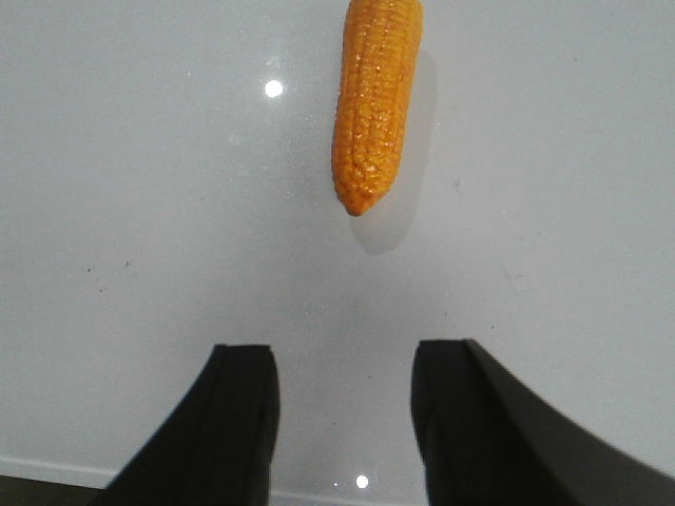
### Find out if the spot at pixel (256, 471) is farther than 5.3 centimeters from the camera
yep

### distance camera the spot at pixel (570, 56)
31.7 centimeters from the camera.

### What's the z-distance of the spot at pixel (310, 254) from the camera?
30.3 centimeters.

### quick q: the spot at pixel (388, 343) under 20 centimeters from the cam?
nope

### In this picture, how far from the camera is the spot at pixel (232, 311)?
Around 29.9 centimeters.

